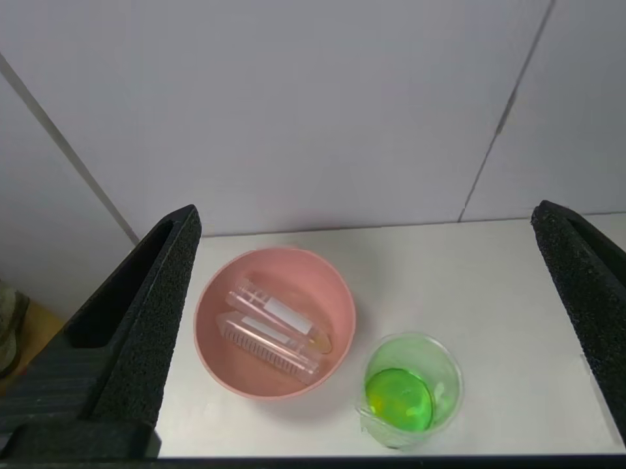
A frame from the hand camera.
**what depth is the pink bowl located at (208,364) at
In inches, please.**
I'd estimate 14.9in.

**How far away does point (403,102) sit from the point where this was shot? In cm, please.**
Looks like 35.0cm.

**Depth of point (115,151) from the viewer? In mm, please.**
Depth: 389mm.

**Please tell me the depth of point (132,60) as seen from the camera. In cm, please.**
It's roughly 30.9cm from the lens.

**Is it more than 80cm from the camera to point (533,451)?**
No.

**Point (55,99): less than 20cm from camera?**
No.

